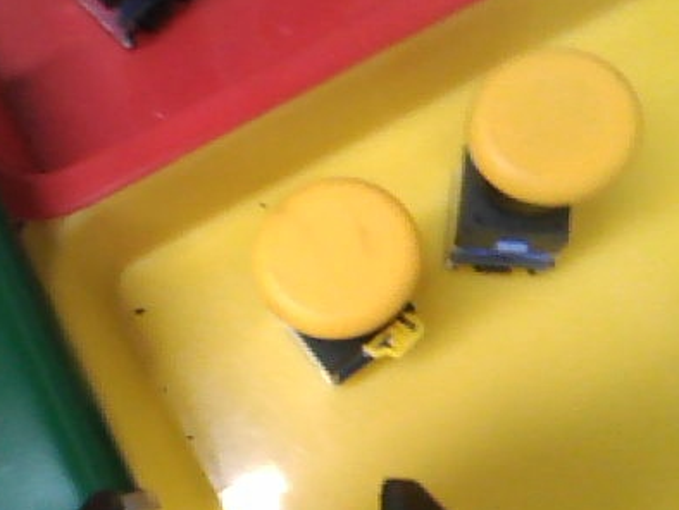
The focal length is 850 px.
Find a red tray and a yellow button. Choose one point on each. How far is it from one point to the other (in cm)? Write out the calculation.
Red tray: pixel (76, 116), depth ~ 28.7 cm
Yellow button: pixel (552, 135), depth ~ 19.0 cm
Offset across the image ~ 12.8 cm
Depth offset = 28.7 - 19.0 = 9.7 cm
Distance = sqrt(offset across the image**2 + depth offset**2) = sqrt(12.8**2 + 9.7**2) = 16.1 cm
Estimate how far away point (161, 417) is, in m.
0.253
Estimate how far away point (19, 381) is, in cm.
20.1
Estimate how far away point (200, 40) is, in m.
0.290
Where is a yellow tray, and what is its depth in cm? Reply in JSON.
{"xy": [598, 409], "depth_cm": 24.5}
